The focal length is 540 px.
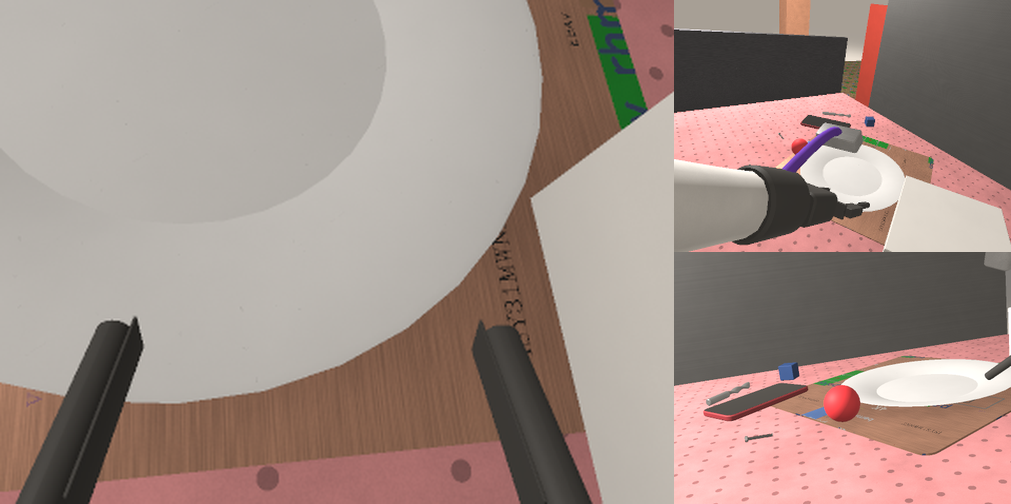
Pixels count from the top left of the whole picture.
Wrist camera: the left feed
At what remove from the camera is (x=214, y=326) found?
13.8 cm

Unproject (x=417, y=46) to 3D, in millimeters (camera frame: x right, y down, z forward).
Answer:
(27, -71, 186)

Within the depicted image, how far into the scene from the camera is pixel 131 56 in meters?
0.167

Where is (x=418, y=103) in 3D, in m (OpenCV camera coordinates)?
(0.027, -0.049, 0.178)

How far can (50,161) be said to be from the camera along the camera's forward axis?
0.496ft

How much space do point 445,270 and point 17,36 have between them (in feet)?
0.489

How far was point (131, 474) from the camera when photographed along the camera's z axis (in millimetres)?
135

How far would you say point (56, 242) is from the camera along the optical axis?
0.459ft

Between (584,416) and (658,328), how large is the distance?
41 mm

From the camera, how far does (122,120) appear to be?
0.524 feet

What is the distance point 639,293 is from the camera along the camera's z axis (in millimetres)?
140

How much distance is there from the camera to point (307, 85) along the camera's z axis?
177 millimetres
